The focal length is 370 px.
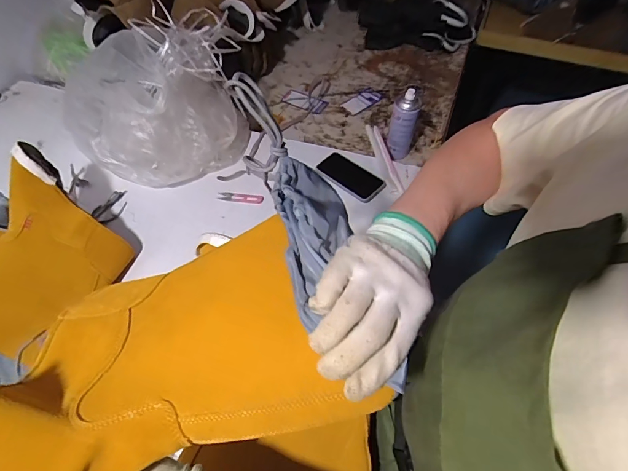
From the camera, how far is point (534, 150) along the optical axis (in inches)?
13.06

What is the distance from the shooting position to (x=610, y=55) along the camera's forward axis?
146.4cm

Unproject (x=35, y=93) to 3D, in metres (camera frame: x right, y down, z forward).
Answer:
(-0.780, -0.398, 1.020)

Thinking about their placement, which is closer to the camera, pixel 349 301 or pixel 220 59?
pixel 349 301

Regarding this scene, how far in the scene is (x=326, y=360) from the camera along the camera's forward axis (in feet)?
0.81

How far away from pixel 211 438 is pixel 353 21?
1.45m

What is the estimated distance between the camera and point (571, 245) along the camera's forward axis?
24.1cm

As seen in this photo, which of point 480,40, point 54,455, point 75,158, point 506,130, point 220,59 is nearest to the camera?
point 54,455

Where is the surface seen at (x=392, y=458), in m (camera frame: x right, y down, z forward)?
(0.090, 0.256, 0.415)

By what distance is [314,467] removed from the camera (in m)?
0.41

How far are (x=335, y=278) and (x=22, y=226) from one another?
26.01 inches

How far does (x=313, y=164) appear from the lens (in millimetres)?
880

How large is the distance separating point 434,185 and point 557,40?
1.58 metres

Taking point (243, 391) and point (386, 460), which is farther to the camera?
point (386, 460)

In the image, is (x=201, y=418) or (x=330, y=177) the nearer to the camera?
(x=201, y=418)

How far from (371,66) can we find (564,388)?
1.22 metres

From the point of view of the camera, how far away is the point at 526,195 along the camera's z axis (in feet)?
1.07

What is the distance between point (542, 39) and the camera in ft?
4.90

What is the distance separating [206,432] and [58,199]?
0.60 metres

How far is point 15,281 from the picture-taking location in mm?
594

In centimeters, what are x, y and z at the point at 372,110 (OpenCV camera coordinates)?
(17.4, -37.4, 111.7)

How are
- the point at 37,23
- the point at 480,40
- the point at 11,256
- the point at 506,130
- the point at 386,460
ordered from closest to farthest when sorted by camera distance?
the point at 506,130 → the point at 386,460 → the point at 11,256 → the point at 37,23 → the point at 480,40

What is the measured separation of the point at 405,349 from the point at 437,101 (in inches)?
41.30
